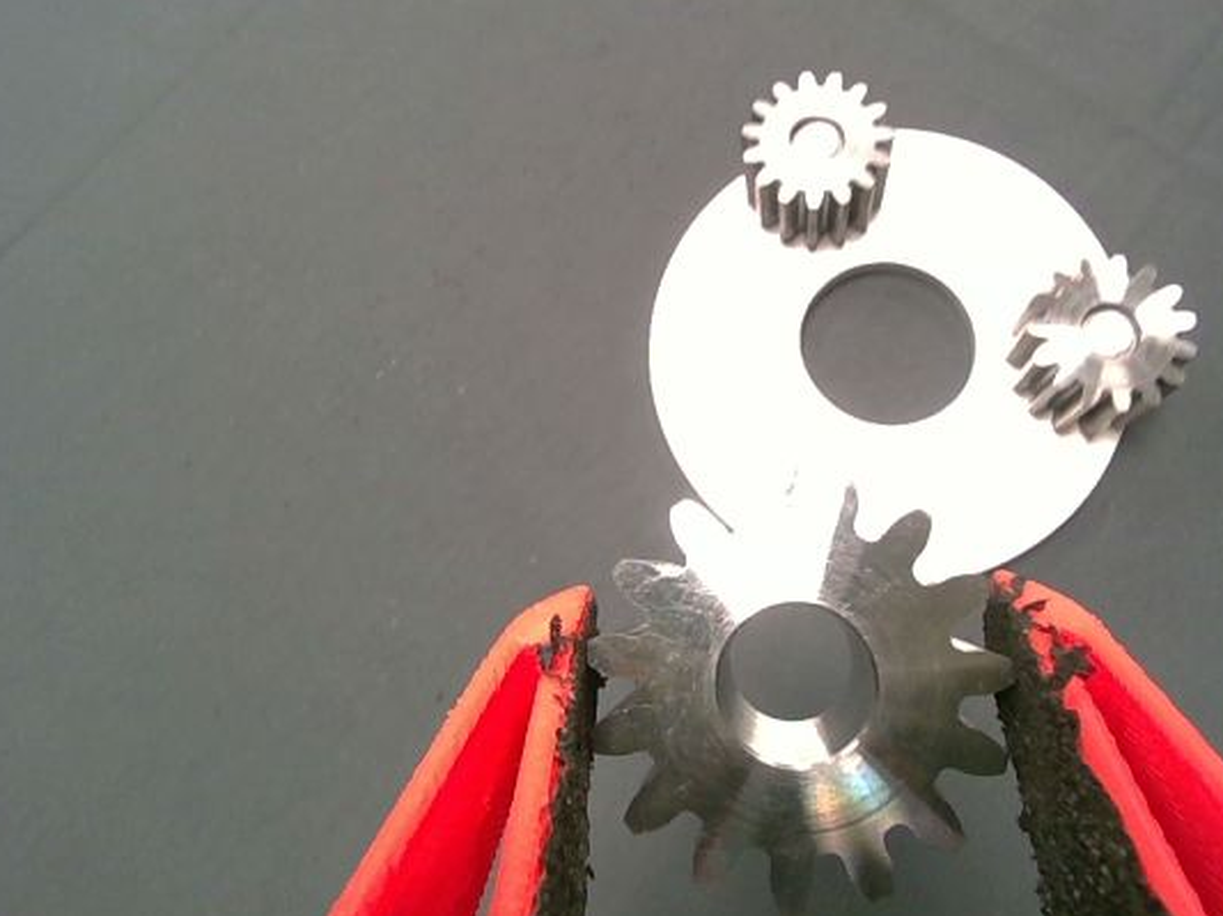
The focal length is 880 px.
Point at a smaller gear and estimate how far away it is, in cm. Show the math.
Pixel: (815, 143)
Endpoints: (812, 74), (824, 236)
Span in the image = sqrt((824 - 812)^2 + (236 - 74)^2) = 162 px
True span ≈ 4.7 cm
Depth = focal length * true span / span in the image = 880 * 4.7 / 162 = 25.5 cm
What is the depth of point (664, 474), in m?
0.256
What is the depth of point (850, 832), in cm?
8.2
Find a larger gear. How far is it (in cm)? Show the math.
Pixel: (801, 788)
Endpoints: (614, 711), (999, 690)
Span in the image = sqrt((999 - 614)^2 + (711 - 690)^2) = 386 px
True span ≈ 3.7 cm
Depth = focal length * true span / span in the image = 880 * 3.7 / 386 = 8.4 cm
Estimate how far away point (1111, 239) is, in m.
0.269
